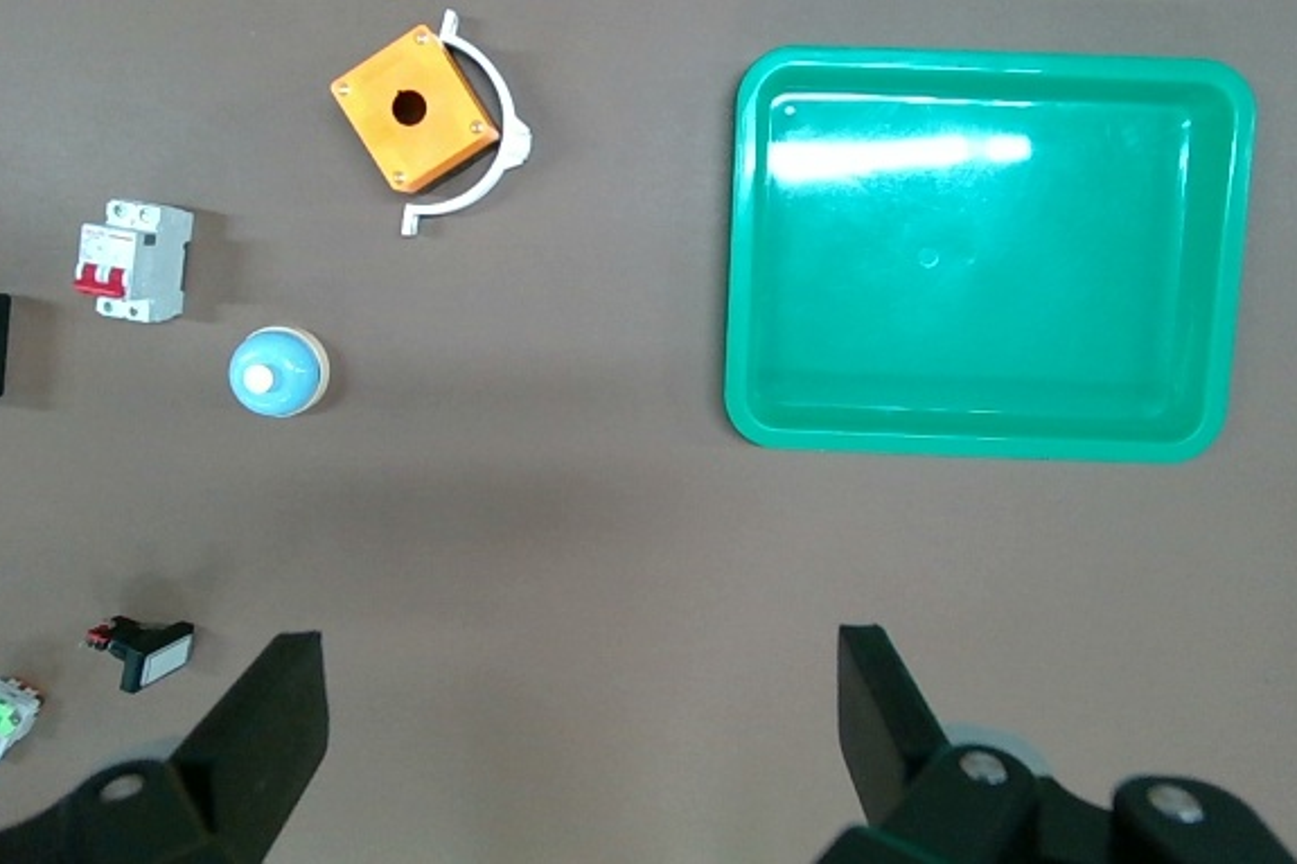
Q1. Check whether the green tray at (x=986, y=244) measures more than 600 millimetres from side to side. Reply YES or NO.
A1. NO

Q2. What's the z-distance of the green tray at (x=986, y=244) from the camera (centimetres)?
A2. Approximately 59.0 centimetres

